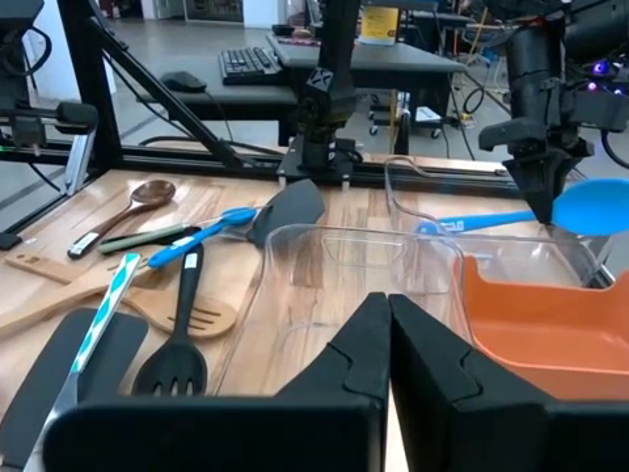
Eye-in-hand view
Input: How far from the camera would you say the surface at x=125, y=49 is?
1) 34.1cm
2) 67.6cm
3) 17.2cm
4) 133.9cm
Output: 2
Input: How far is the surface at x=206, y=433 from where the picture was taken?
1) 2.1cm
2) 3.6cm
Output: 2
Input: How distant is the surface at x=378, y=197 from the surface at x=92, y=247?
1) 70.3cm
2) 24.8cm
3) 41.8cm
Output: 3
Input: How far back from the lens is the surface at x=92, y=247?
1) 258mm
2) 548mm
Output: 2
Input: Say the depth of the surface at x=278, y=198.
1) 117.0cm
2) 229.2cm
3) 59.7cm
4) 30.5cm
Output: 3
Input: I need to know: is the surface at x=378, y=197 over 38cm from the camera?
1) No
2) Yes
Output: 2
